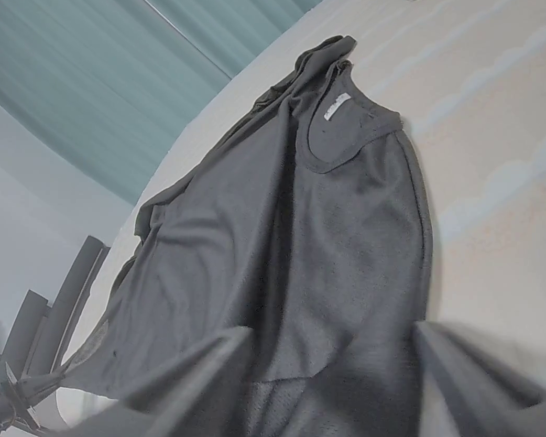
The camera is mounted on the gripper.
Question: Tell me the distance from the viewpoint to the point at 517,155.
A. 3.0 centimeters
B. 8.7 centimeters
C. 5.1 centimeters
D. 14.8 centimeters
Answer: B

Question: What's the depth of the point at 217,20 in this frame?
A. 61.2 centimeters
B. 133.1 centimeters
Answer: B

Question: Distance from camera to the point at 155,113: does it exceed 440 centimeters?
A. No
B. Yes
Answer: A

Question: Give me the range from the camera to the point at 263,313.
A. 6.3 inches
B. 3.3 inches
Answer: A

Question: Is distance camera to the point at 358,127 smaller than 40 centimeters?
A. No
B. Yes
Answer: B

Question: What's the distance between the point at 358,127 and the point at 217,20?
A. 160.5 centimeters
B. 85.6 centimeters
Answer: A

